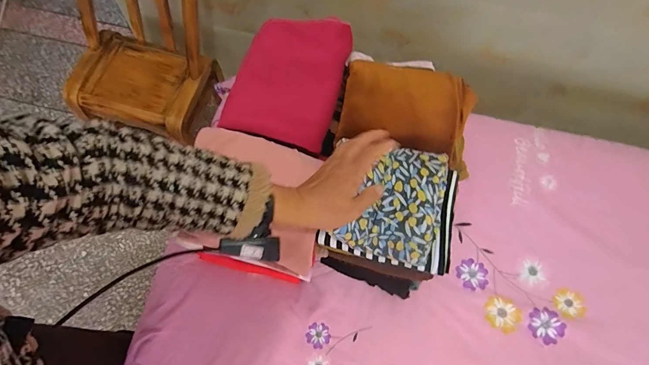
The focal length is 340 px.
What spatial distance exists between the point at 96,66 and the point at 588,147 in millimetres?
1347

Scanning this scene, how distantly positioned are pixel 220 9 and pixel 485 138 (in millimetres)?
906

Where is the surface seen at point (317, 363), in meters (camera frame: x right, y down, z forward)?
(-0.015, 0.338, 0.638)

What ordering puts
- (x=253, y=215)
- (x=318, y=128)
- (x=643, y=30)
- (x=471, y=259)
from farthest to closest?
(x=643, y=30) → (x=471, y=259) → (x=318, y=128) → (x=253, y=215)

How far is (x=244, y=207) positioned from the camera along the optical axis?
355 millimetres

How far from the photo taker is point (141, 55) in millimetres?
1057

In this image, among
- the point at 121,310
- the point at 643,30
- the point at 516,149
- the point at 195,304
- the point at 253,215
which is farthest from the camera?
the point at 121,310

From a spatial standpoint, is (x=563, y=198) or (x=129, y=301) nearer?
(x=563, y=198)

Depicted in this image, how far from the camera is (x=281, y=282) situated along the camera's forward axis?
67.6 centimetres

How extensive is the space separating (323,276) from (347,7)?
0.788 m

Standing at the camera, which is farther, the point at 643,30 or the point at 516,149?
the point at 643,30

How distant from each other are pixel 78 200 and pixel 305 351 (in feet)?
1.676

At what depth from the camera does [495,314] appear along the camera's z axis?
684mm

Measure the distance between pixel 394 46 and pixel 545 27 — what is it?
394 millimetres

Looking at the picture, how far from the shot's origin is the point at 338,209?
0.407 m

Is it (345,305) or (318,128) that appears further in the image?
(345,305)

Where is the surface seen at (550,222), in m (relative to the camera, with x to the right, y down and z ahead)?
(0.477, 0.086, 0.753)

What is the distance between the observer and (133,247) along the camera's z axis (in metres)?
1.179

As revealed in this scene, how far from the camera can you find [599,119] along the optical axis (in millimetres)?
1172

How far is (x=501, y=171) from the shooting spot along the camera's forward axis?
0.776 m

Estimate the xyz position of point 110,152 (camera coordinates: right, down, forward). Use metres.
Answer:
(-0.192, -0.027, 0.297)

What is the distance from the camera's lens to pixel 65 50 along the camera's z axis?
4.573ft

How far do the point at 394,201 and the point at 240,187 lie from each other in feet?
0.789
